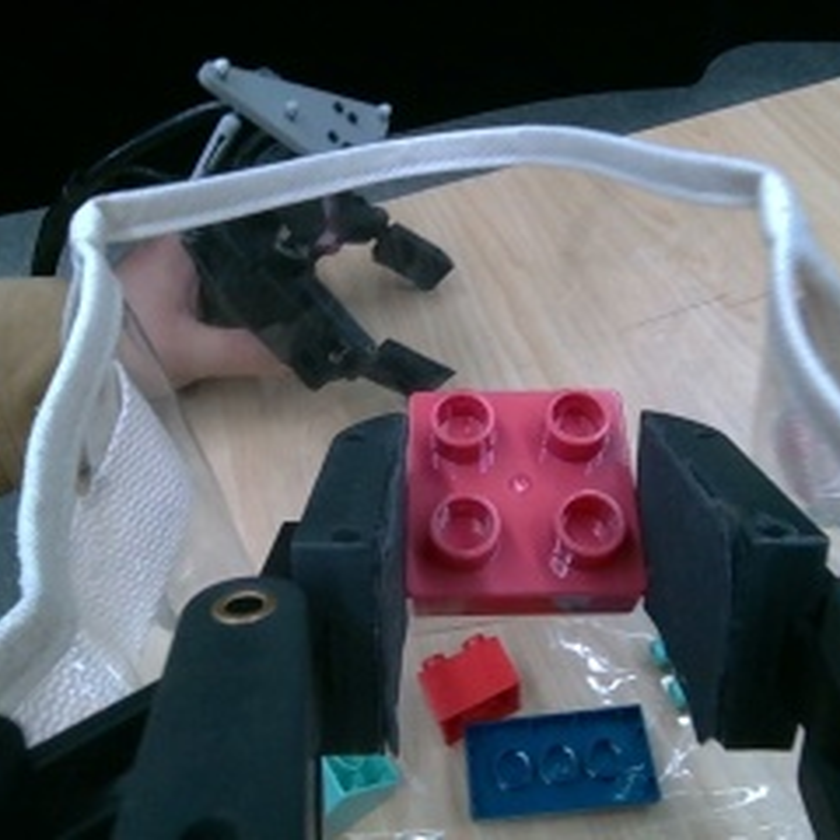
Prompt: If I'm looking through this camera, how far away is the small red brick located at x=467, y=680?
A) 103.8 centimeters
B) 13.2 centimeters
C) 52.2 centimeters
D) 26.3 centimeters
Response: D)

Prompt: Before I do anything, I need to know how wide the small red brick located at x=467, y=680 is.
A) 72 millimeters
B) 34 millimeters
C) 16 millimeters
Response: B)

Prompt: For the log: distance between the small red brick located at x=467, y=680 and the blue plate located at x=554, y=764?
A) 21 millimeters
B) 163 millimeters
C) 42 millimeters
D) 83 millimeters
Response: C)

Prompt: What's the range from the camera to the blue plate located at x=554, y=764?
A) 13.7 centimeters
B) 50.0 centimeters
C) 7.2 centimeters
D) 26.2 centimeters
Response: D)

